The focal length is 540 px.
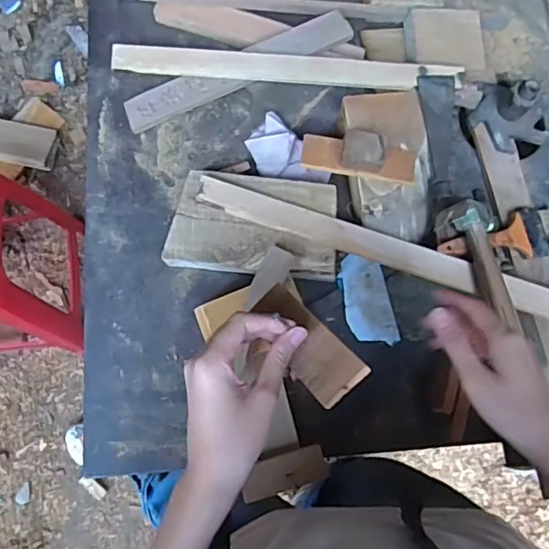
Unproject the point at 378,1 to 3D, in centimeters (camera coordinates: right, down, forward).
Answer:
(13.9, -36.7, 72.3)

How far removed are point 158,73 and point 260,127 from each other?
0.15 metres

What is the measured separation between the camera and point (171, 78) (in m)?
0.68

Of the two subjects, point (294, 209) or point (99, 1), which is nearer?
point (294, 209)

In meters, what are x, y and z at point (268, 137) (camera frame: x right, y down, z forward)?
(-0.008, -0.173, 0.676)

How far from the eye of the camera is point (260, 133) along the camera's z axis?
69.3cm

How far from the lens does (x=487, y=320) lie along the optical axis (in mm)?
450

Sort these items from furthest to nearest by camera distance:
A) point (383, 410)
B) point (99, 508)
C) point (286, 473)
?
point (99, 508), point (383, 410), point (286, 473)

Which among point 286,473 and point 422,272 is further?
point 422,272

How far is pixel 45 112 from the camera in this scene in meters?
1.46

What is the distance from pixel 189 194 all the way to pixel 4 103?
3.945ft

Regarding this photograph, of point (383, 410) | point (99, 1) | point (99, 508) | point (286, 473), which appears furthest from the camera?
point (99, 508)

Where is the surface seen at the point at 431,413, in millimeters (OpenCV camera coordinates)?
(175, 155, 622)

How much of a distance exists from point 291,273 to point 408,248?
138 mm

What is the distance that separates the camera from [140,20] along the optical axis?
0.72 metres

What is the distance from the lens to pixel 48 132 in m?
1.45

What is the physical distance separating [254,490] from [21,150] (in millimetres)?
1204

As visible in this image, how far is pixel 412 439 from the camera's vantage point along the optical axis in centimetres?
61.4

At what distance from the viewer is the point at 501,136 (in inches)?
28.02

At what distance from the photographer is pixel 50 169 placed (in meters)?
1.44

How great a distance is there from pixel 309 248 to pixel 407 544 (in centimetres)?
31.4

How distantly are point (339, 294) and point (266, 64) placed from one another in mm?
303

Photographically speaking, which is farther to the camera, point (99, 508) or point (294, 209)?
point (99, 508)
